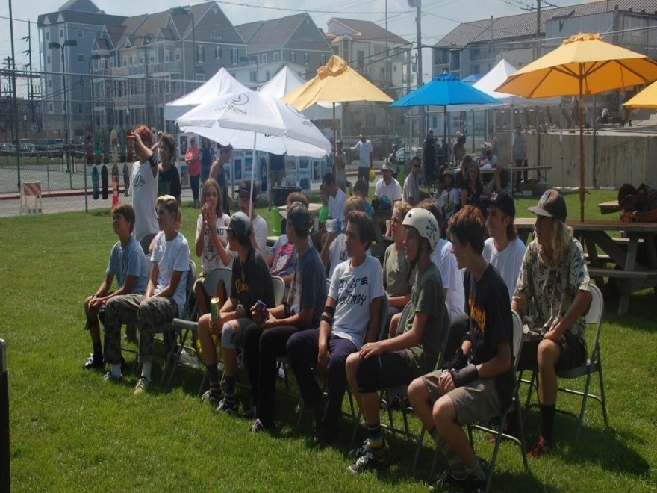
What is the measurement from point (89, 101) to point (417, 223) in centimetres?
1827

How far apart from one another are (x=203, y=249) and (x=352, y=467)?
131 inches

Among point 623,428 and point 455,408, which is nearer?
point 455,408

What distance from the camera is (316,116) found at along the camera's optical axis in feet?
51.4

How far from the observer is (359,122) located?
4078 centimetres

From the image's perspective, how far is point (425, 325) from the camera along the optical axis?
15.4 ft

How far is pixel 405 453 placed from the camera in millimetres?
4812

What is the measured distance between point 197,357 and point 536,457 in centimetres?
324

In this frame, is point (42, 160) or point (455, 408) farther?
point (42, 160)

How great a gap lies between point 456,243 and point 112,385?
344 centimetres

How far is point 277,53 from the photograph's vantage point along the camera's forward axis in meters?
71.9

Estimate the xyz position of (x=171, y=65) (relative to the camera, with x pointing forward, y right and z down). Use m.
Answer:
(66.56, -14.14, -16.29)

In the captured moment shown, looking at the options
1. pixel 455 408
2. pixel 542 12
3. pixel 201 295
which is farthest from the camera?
pixel 542 12

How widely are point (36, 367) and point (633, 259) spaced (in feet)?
20.9

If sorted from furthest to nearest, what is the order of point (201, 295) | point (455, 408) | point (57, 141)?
point (57, 141) > point (201, 295) > point (455, 408)

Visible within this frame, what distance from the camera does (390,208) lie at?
11422mm

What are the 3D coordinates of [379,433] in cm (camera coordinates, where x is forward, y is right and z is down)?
(460, 32, 116)

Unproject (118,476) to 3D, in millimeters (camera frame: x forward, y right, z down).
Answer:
(4543, -1290, 1410)

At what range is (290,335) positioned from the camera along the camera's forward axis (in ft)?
17.3

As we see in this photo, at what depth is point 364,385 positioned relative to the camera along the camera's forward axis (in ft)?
15.0

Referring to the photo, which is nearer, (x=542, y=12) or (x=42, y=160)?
(x=42, y=160)

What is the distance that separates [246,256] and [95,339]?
1.95m

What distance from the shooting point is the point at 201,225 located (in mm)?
7328
